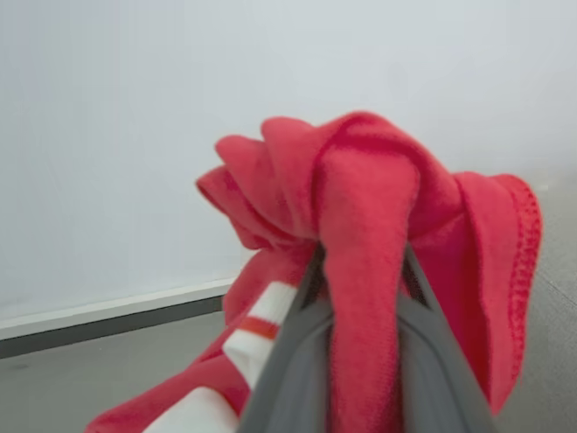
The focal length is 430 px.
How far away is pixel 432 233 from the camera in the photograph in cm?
9.8

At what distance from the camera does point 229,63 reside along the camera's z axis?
558mm

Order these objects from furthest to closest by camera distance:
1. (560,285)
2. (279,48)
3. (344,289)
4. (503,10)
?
(503,10), (279,48), (560,285), (344,289)

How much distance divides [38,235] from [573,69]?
99.9cm

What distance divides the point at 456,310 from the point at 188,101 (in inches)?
20.68

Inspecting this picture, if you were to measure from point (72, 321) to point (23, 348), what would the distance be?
81 mm

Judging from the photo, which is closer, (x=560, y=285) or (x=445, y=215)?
(x=445, y=215)

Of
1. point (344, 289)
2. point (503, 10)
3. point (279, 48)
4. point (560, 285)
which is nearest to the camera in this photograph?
point (344, 289)

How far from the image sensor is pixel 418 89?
2.279 feet

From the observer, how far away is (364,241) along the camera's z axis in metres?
0.082

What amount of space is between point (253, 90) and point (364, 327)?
21.72 inches

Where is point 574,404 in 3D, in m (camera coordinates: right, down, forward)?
(0.298, 0.199, 0.404)

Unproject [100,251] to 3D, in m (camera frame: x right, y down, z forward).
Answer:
(-0.261, 0.049, 0.641)

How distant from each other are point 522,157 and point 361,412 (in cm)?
99.8

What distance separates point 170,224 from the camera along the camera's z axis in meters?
0.661

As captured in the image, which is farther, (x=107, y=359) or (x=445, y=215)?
(x=107, y=359)

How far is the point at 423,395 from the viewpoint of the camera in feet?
0.213

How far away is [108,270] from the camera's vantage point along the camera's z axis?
26.19 inches

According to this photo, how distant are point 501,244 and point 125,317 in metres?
0.714

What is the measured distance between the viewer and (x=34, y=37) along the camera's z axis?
470mm

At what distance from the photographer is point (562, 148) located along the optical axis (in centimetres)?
95.4

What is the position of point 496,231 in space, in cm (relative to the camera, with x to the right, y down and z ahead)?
(4.9, 0.4, 9.4)

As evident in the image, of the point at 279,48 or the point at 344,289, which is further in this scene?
the point at 279,48
